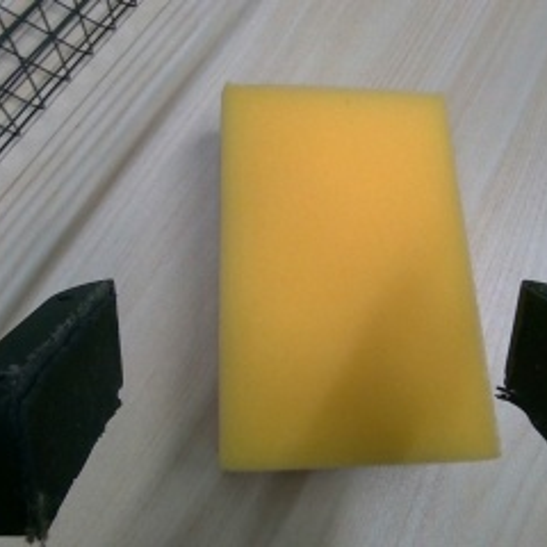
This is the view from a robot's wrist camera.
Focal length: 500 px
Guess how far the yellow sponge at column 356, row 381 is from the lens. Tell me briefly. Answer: 12.4 centimetres or so.
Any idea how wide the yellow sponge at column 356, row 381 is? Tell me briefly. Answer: About 6.8 centimetres across.
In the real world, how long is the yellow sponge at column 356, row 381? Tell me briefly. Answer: Approximately 10.5 centimetres.
